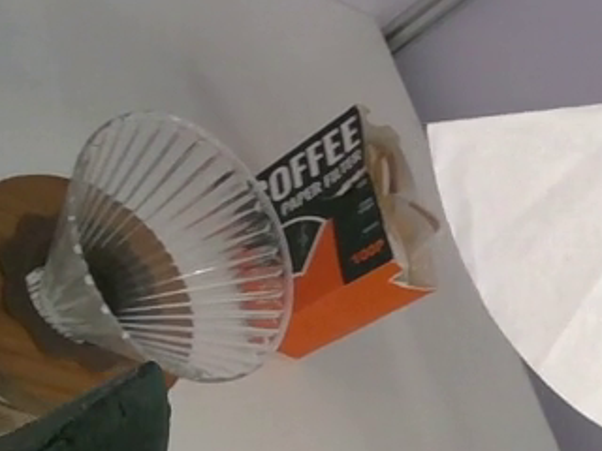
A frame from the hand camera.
**Estimate how far from the lens the spot at 518,51 is. Round it.**
96 centimeters

**Who's farther from the camera here, the spot at 126,156 or the spot at 236,139?**
the spot at 236,139

**In terms of distance from the camera, does the spot at 493,260 exceed the spot at 217,356? (Y/N)**
N

**So how far away from us is the spot at 213,365 in this picture? Round it.**
28 centimeters

**Let me know whether the spot at 194,433 is farther from the camera than 38 centimeters. (Y/N)**
Y

